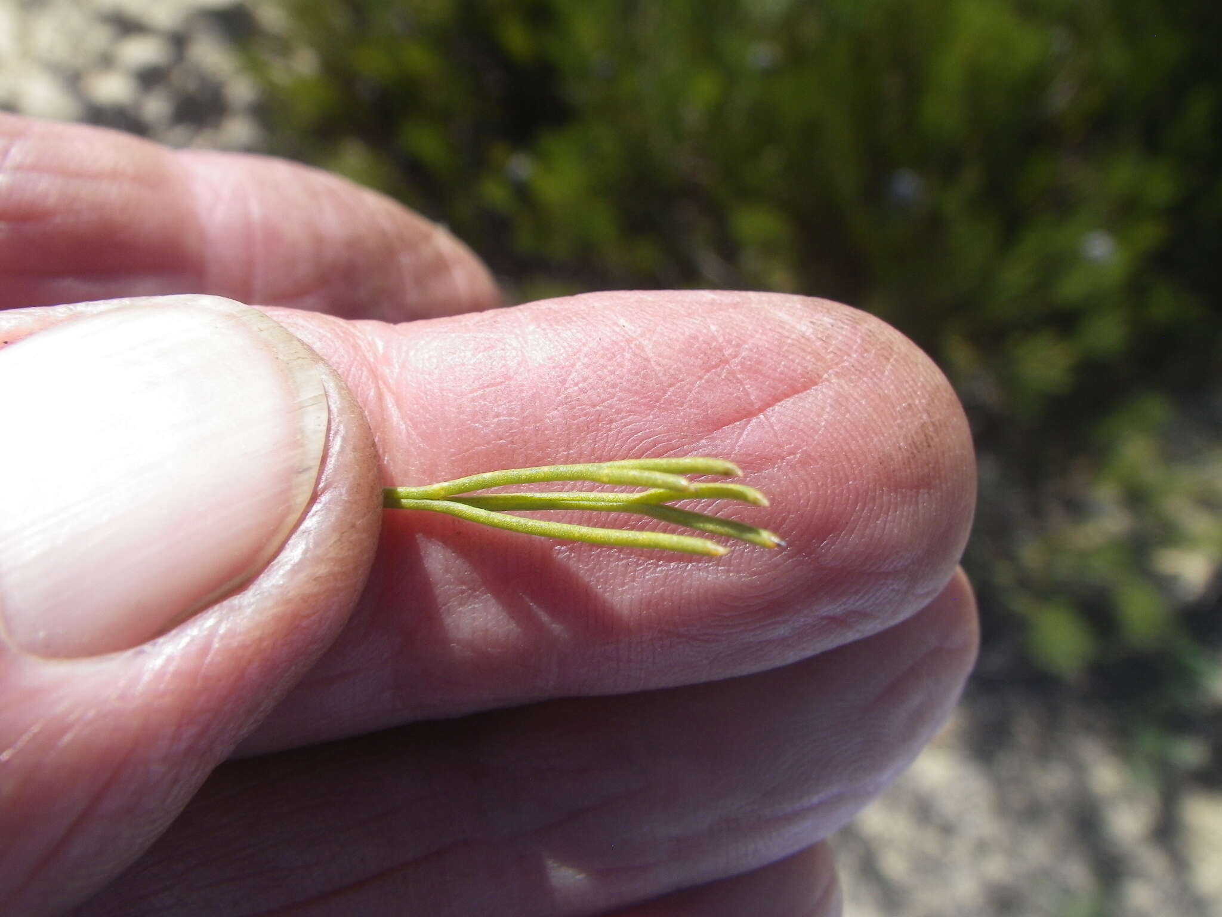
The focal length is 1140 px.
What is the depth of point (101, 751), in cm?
4.5
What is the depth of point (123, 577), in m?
0.05
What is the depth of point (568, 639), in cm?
5.7
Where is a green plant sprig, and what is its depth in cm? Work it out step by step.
Position in the image: (602, 501)
Endpoints: (383, 494), (764, 505)
Apparent size = √((764 - 383)² + (505 - 494)²) = 381 px
Real size ≈ 1.7 cm
Distance = focal length × real size / apparent size = 1140 × 1.7 / 381 = 5.1 cm
